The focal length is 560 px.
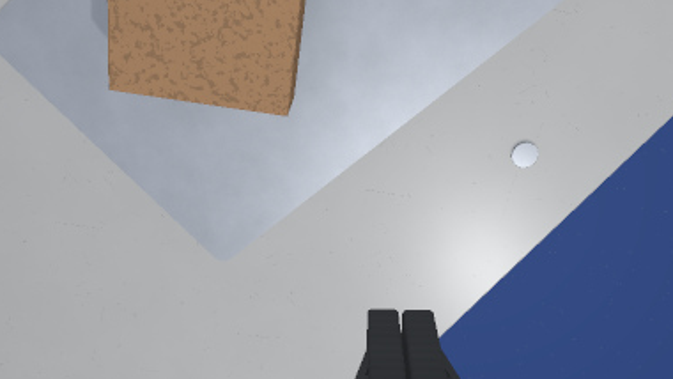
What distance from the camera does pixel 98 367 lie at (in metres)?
0.517

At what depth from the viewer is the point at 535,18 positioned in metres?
0.386

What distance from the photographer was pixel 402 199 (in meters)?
0.444

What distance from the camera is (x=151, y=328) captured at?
499 mm

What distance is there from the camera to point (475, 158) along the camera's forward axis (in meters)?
0.429

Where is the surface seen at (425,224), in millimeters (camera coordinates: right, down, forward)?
(72, 28, 452)

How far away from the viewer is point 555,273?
50.95 inches

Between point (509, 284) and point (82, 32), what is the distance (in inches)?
44.48

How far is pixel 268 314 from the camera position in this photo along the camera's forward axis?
0.490 m

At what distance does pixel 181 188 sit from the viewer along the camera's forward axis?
443 millimetres

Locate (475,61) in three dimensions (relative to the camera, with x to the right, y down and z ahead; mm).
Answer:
(99, -91, 398)
